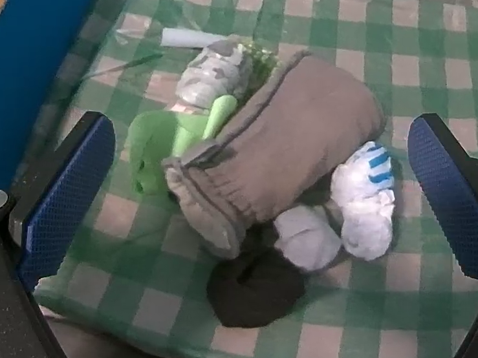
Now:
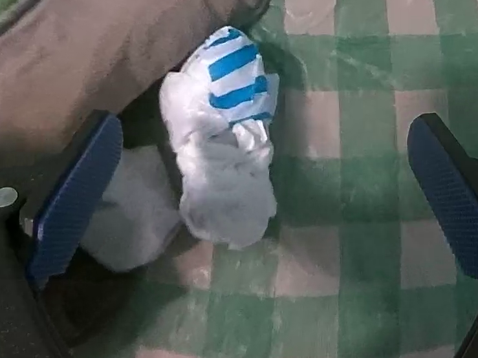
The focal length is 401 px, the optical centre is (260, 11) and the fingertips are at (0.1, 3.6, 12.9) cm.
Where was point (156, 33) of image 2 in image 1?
[340, 144]
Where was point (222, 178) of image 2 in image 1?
[368, 220]
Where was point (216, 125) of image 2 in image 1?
[370, 191]
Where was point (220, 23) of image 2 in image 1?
[365, 139]
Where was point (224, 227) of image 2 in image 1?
[365, 247]
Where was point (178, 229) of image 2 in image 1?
[340, 248]
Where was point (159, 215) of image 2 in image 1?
[333, 240]
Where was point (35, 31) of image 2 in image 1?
[268, 135]
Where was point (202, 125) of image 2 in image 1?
[362, 191]
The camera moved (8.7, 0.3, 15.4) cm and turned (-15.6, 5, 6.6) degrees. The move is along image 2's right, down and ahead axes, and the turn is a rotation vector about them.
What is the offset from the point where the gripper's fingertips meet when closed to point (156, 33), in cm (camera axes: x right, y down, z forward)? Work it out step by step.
Match in image 1: (340, 144)
Lens distortion: small
Corrected for the turn = (340, 144) rotated by (15.6, -5, -6.6) degrees = (309, 22)
Parallax in x = 309 - 156 = 153 px
Pixels from centre = 309 - 260 = 49 px
Depth = (focal length * move right - pixels from centre * move ahead) / parallax = (401 * 8.7 - 49 * 15.4) / 153 = (3488.7 - 754.6) / 153 = 2734.1 / 153 = 17.9 cm
Right of the camera = (x - centre x) * depth / focal length = (156 - 260) * 17.9 / 401 = -4.6 cm
Down from the camera = (y - centre y) * depth / focal length = (33 - 11) * 17.9 / 401 = 1.0 cm
Offset = (right, down, depth) - fingertips = (-4.6, 1.0, 17.9) - (0.1, 3.6, 12.9) = (-4.7, -2.6, 5.0) cm
Between the fingers? no
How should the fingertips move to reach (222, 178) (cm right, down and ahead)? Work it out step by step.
Match in image 1: (368, 220)
Lens distortion: too large to triangulate
Estimated depth: about 15.1 cm
Right of the camera: about -1.5 cm
Down from the camera: about 6.7 cm
Offset = (right, down, depth) - fingertips = (-1.5, 6.7, 15.1) - (0.1, 3.6, 12.9) = (-1.6, 3.1, 2.2) cm
Between the fingers? no
